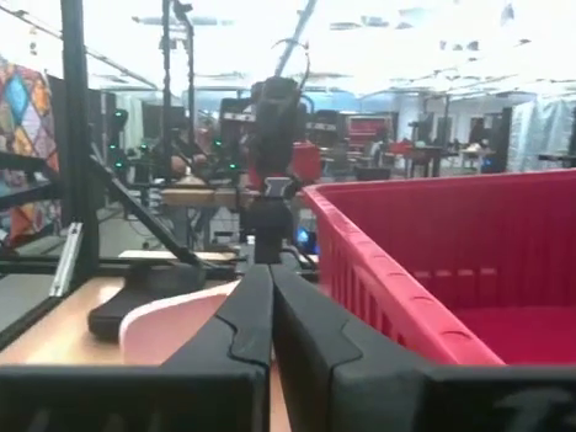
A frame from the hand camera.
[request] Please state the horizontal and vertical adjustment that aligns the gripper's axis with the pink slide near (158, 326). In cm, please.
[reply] You'd move 10 cm left and 22 cm down.
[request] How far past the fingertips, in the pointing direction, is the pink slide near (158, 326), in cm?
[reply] Around 30 cm to go.
